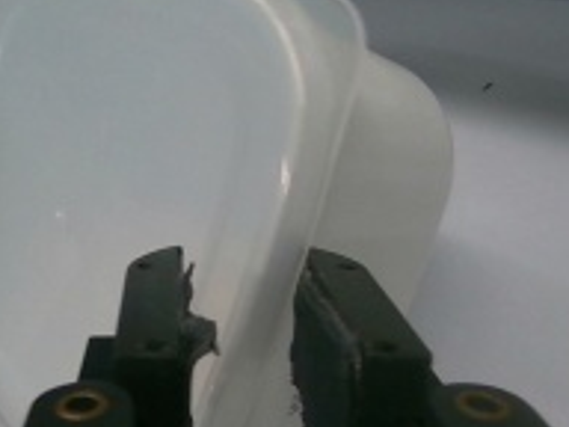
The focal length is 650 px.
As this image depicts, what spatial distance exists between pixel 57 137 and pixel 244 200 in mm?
79

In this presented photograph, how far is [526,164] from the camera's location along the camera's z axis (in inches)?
7.52

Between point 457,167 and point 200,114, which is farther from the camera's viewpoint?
point 457,167

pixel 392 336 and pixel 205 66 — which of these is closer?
pixel 392 336

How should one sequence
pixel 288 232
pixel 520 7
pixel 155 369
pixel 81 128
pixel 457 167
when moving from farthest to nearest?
pixel 520 7 > pixel 457 167 > pixel 81 128 > pixel 288 232 > pixel 155 369

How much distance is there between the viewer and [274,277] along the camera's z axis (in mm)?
100

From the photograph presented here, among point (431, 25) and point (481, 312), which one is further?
point (431, 25)

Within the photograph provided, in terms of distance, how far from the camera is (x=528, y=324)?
0.548 ft

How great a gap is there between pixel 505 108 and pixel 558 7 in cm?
3.8

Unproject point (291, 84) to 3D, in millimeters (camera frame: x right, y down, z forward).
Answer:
(1, -19, 99)

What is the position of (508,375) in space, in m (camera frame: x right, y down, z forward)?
(0.053, 0.039, 0.162)

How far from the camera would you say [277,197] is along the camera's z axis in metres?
0.097

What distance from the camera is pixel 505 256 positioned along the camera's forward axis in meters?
0.179

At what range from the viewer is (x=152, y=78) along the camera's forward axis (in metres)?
0.131

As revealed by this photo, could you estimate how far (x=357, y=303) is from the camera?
0.278ft

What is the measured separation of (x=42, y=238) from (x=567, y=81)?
0.502ft

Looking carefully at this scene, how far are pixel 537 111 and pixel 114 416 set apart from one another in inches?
6.68

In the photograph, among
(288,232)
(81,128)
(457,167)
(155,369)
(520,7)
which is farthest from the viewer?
(520,7)

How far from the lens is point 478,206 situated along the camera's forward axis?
190 millimetres

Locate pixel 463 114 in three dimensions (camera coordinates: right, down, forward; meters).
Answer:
(0.053, -0.029, 0.208)

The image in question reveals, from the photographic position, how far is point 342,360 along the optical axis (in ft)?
0.243

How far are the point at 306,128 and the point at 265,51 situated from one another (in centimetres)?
1.6

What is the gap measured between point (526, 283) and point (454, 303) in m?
0.018
